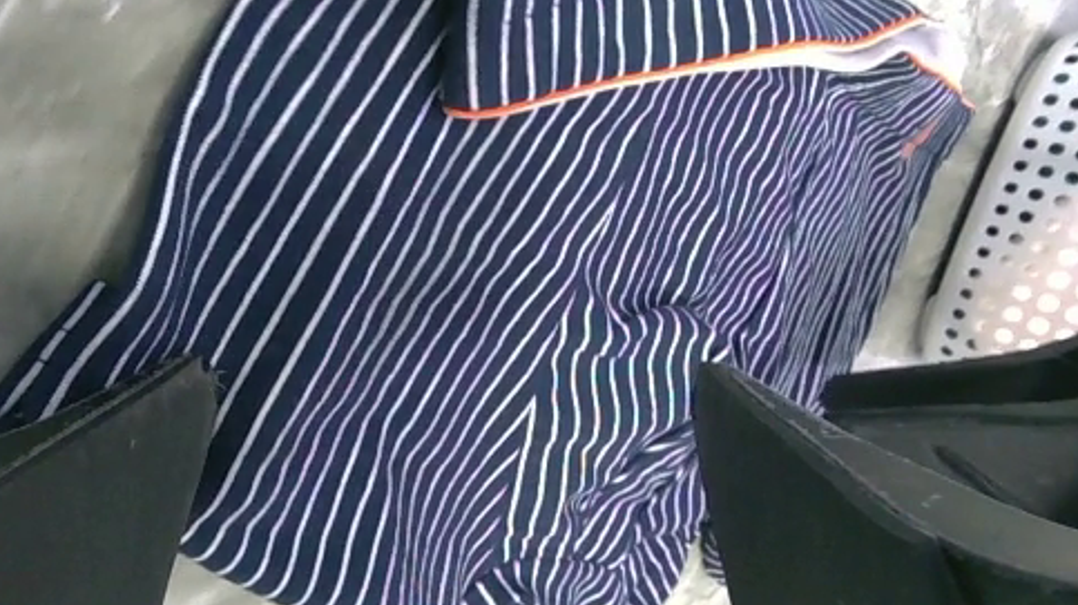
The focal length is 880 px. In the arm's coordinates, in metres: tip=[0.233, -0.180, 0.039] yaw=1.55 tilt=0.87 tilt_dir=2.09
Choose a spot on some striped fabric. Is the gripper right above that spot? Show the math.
Striped fabric: pixel (451, 306)
Where the gripper would land: (342, 315)
Error right in the picture ≈ 0.027 m
Error up in the picture ≈ -0.008 m
Picture right, in the arm's axes = (cos(yaw), sin(yaw)) = (cos(1.55), sin(1.55)) = (0.021, 1.000)
Picture up, in the arm's axes = (-sin(yaw), cos(yaw)) = (-1.000, 0.021)
Move = error right · picture right + error up · picture up = 0.027 · (0.021, 1.000) + (-0.008) · (-1.000, 0.021) = (0.009, 0.027) m
Goal = tip + move = (0.233, -0.180) + (0.009, 0.027) = (0.242, -0.153) m
Distance to move = √(0.009² + 0.027²) = 0.028 m
Lined up (within 0.02 m)? 0.028 ≥ 0.02, so no
